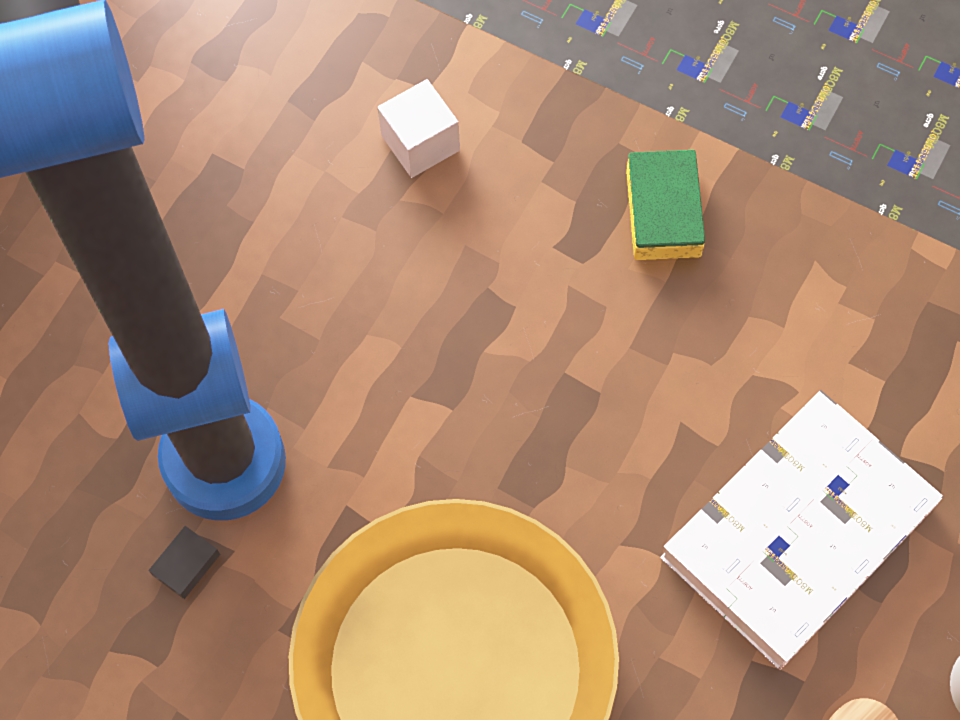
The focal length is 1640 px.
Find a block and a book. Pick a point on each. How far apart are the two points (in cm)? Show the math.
Block: at (184, 562), depth ≈ 125.3 cm
Book: at (800, 528), depth ≈ 123.8 cm
Gap in the image plane ≈ 46.8 cm
Depth gap = 125.3 - 123.8 = 1.5 cm
Total distance = √(gap in the image plane² + depth gap²) = √(46.8² + 1.5²) = 46.8 cm
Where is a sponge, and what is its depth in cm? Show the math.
Position in the image: (665, 205)
Edge pixels: (661, 151), (670, 258)
Size in the image = √((670 - 661)² + (258 - 151)²) = 107 px
Real size ≈ 9.1 cm
Depth = focal length × real size / size in the image = 1640 × 9.1 / 107 = 139.5 cm
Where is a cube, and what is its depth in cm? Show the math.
Position in the image: (419, 128)
Edge pixels: (400, 94), (438, 162)
Size in the image = √((438 - 400)² + (162 - 94)²) = 78 px
Real size ≈ 6.5 cm
Depth = focal length × real size / size in the image = 1640 × 6.5 / 78 = 136.7 cm
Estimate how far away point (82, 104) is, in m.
0.785
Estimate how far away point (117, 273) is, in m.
0.930
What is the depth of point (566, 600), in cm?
124.0
